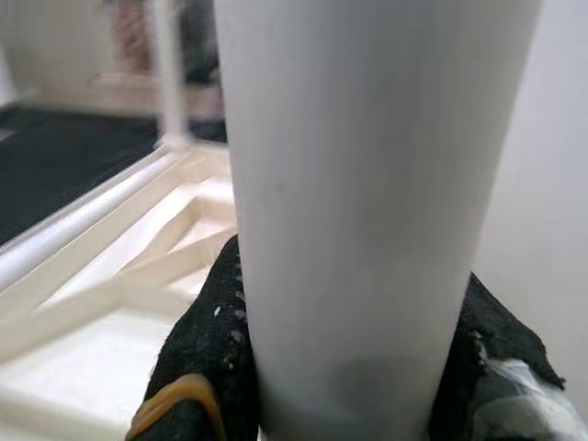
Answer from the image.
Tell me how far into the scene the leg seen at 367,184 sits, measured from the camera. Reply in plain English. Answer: From the lens, the leg seen at 367,184 is about 0.05 m away.
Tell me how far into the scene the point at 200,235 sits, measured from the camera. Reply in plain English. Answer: From the lens, the point at 200,235 is about 0.37 m away.
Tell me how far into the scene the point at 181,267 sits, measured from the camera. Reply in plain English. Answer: From the lens, the point at 181,267 is about 0.33 m away.
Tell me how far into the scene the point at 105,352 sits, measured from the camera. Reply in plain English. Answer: From the lens, the point at 105,352 is about 0.27 m away.
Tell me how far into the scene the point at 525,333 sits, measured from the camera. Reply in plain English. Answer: From the lens, the point at 525,333 is about 0.06 m away.
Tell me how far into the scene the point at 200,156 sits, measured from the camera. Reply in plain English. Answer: From the lens, the point at 200,156 is about 0.52 m away.
